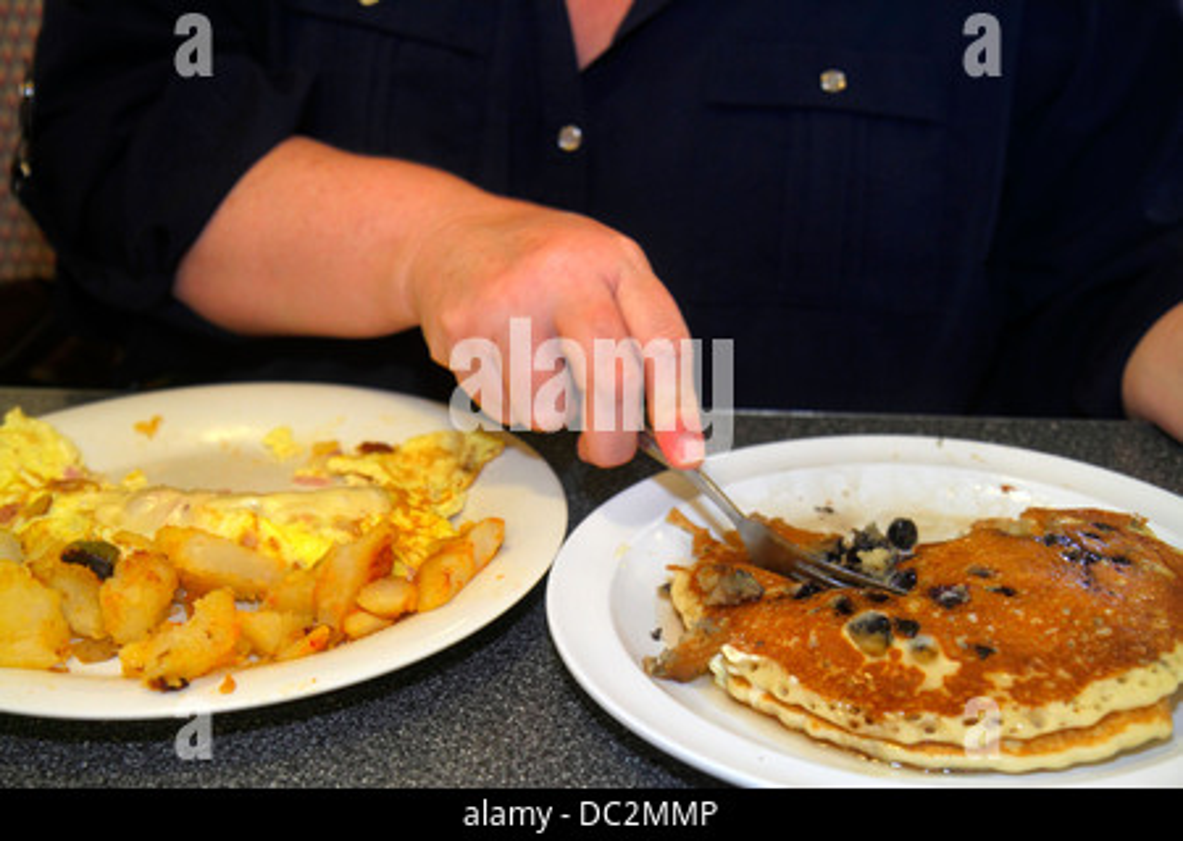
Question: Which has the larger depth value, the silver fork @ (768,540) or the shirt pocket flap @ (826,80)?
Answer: the shirt pocket flap

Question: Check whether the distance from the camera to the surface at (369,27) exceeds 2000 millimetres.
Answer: no

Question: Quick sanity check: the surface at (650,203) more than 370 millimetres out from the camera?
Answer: yes

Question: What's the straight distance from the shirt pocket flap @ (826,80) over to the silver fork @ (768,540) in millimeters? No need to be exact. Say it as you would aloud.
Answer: three hundred fourteen millimetres

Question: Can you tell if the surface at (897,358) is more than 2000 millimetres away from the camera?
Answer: no

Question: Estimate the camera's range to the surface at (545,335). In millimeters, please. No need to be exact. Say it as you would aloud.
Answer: six hundred fifty-three millimetres

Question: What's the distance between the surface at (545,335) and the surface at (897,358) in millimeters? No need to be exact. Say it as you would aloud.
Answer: three hundred fourteen millimetres

